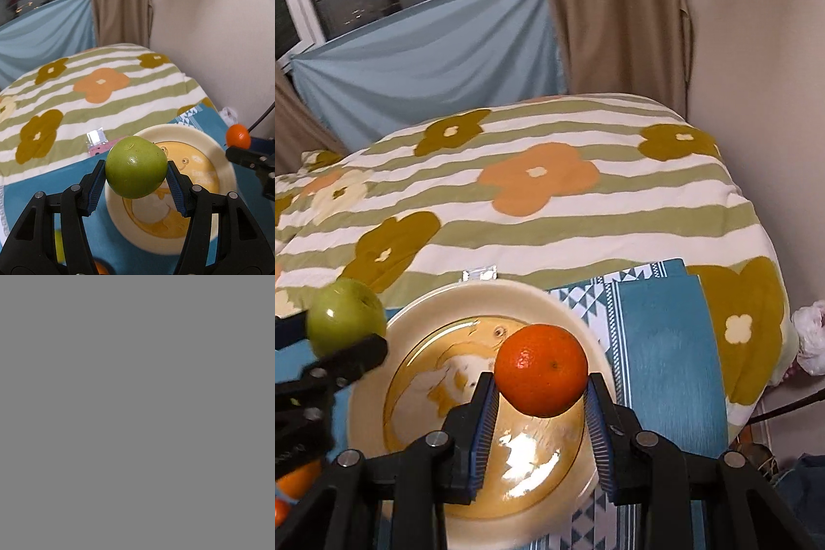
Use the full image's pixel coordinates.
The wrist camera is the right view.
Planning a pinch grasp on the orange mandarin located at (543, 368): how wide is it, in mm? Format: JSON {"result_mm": 34}
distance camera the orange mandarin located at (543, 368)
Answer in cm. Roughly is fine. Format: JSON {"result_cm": 10}
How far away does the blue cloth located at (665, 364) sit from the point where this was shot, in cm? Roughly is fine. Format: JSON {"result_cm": 20}
